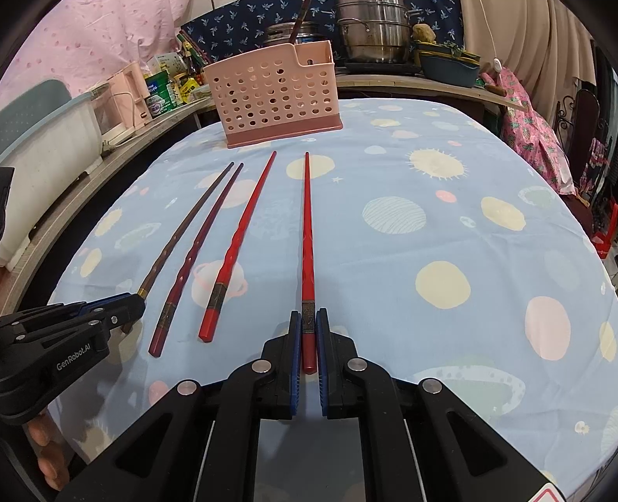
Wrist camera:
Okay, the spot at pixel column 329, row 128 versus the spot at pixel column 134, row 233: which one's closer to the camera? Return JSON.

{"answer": "spot at pixel column 134, row 233"}

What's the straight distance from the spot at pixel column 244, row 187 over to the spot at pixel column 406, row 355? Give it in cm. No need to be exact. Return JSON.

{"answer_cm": 21}

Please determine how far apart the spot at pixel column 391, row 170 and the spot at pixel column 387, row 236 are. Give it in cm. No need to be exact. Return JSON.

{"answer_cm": 10}

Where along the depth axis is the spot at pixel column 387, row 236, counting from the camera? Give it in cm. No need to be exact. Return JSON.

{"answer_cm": 16}

